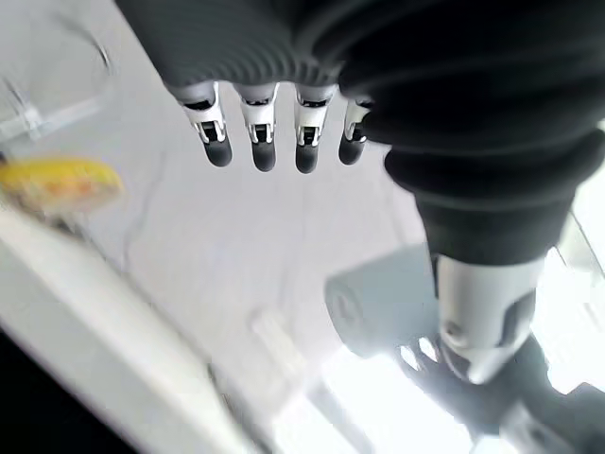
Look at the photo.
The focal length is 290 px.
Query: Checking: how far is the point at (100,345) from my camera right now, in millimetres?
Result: 230mm
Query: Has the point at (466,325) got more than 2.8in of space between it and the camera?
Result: yes
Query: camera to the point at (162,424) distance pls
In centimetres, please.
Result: 23.8cm
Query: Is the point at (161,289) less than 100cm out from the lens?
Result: yes
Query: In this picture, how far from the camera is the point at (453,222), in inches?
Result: 3.1in
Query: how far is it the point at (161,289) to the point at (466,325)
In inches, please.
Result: 29.8in
